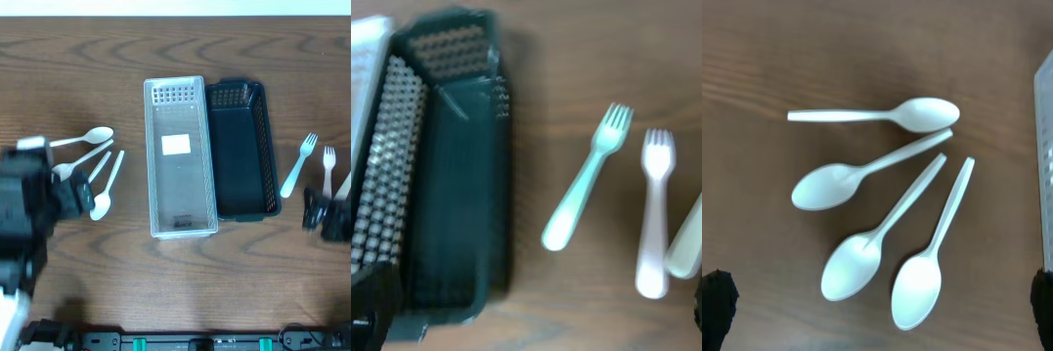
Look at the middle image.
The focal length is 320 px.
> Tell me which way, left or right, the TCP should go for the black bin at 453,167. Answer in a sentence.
To grasp the black bin at 453,167, the jaws have to slide left.
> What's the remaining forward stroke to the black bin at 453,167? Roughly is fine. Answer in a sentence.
Moving straight along its axis, the tool tip reaches the level of the black bin at 453,167 after 245 mm.
